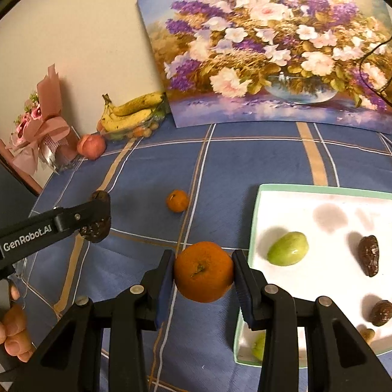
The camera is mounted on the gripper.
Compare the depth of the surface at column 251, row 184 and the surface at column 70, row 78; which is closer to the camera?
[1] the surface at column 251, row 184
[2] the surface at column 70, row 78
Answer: 1
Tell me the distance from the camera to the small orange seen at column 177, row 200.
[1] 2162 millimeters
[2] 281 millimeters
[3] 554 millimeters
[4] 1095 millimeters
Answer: 2
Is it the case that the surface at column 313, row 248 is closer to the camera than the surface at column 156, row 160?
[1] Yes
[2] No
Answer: 1
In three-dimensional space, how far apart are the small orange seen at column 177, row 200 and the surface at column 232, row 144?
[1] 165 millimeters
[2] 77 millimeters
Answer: 1
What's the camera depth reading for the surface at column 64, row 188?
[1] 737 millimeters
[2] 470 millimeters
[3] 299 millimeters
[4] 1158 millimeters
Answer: 2
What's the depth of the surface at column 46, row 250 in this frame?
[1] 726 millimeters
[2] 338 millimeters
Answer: 2
